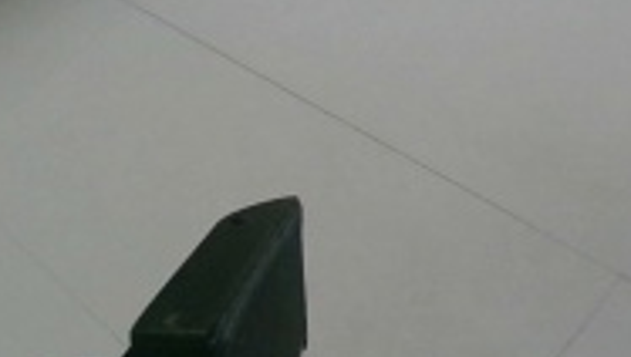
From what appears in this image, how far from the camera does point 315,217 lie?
212mm

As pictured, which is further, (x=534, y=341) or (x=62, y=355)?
(x=62, y=355)

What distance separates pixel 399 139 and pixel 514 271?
59 millimetres

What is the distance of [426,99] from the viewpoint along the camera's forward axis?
0.760 feet

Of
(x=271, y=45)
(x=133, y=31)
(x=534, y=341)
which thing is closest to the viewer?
(x=534, y=341)

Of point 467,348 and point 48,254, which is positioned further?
point 48,254

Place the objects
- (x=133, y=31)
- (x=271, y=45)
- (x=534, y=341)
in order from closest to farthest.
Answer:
1. (x=534, y=341)
2. (x=271, y=45)
3. (x=133, y=31)

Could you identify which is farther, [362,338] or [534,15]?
[534,15]

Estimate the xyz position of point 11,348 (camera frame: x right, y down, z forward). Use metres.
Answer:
(-0.079, 0.046, 0.209)

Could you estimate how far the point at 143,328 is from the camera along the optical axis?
7.3cm

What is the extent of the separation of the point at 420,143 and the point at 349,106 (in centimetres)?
3.0

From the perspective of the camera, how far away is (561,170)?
0.657 ft

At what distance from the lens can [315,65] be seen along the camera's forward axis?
0.837ft

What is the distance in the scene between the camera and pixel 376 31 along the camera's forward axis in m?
0.26

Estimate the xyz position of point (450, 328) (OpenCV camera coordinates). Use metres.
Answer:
(0.034, 0.037, 0.178)

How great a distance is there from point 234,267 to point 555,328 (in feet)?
0.36

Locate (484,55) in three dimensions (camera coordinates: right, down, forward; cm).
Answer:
(5.6, -4.1, 23.8)

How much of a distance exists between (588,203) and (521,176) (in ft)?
0.07

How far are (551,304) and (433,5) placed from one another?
129mm

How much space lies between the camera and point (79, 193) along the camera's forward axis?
0.24 metres

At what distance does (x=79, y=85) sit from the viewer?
10.97 inches

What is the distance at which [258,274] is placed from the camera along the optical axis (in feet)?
0.28

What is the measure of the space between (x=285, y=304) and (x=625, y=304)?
0.11 m
